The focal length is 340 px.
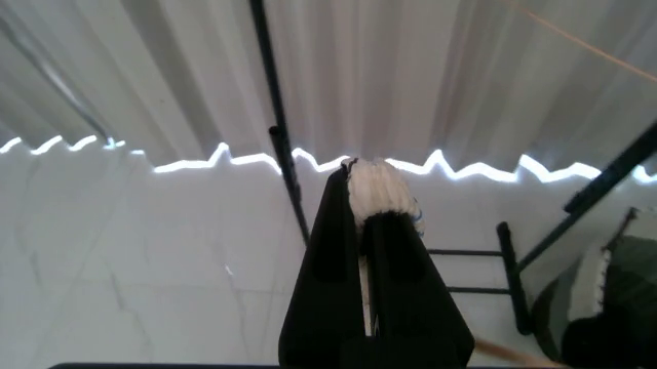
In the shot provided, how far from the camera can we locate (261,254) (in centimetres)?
130.3

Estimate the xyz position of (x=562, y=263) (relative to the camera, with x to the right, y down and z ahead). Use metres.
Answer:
(0.865, 0.285, 1.219)

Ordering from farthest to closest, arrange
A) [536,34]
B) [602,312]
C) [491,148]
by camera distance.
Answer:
[491,148] > [536,34] > [602,312]

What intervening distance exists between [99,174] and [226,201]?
2.053 ft

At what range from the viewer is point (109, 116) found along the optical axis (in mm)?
1416

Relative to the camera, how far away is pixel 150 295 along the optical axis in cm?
122.4

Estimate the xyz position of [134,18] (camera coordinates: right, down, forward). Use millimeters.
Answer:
(-593, -519, 1020)

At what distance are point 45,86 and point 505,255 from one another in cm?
190.4

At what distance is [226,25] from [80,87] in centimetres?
74.5

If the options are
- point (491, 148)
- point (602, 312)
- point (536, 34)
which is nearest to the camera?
point (602, 312)

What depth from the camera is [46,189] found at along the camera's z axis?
4.833 ft

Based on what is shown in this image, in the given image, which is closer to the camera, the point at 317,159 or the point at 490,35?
the point at 490,35

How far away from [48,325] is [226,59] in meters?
1.13

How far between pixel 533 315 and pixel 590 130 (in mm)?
766

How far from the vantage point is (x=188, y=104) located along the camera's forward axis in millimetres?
1341

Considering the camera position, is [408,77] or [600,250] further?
[408,77]

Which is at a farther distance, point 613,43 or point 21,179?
point 21,179

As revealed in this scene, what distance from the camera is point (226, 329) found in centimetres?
115.6

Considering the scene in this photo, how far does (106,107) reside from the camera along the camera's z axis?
54.13 inches

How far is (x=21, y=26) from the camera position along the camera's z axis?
109.0cm

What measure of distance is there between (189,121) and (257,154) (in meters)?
0.32

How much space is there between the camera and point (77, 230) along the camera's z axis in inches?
53.83

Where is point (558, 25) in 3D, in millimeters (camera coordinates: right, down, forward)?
(701, -489, 998)
